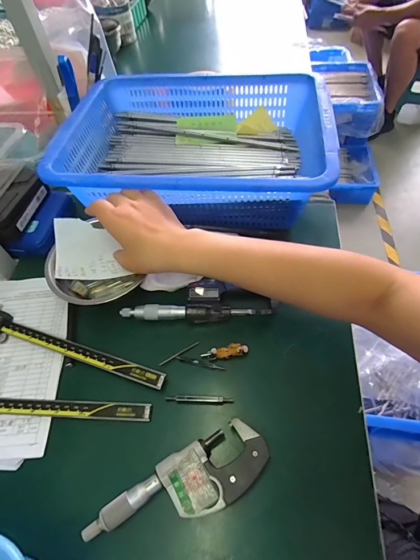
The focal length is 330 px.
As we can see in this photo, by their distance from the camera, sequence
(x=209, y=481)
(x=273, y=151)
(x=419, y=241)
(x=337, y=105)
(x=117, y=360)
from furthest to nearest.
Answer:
(x=419, y=241) → (x=337, y=105) → (x=273, y=151) → (x=117, y=360) → (x=209, y=481)

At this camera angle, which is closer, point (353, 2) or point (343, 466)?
point (343, 466)

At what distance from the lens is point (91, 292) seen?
1.298ft

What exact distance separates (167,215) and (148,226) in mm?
32

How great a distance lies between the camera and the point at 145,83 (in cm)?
50.9

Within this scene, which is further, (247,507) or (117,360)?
(117,360)

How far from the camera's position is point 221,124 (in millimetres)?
506

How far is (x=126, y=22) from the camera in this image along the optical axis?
794 mm

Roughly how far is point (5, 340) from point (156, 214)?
0.232 meters

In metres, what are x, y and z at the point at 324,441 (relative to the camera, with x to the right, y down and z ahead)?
(0.109, 0.154, 0.310)

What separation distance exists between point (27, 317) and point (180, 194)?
0.240 metres

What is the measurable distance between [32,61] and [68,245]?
12.13 inches

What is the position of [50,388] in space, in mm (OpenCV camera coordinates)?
(-170, 116, 346)

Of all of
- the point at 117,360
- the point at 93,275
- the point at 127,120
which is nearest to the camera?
the point at 117,360

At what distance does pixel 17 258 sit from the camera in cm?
44.3

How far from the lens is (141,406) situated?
327 mm

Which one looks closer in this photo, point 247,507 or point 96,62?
point 247,507

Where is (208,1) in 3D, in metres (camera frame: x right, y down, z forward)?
(-0.007, -1.449, 1.696)

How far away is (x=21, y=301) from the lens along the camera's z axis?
0.410m

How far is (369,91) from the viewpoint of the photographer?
136.3cm

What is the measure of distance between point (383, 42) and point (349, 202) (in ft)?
2.449

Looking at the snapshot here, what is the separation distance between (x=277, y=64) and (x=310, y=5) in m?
0.866

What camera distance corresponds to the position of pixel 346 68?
58.14 inches
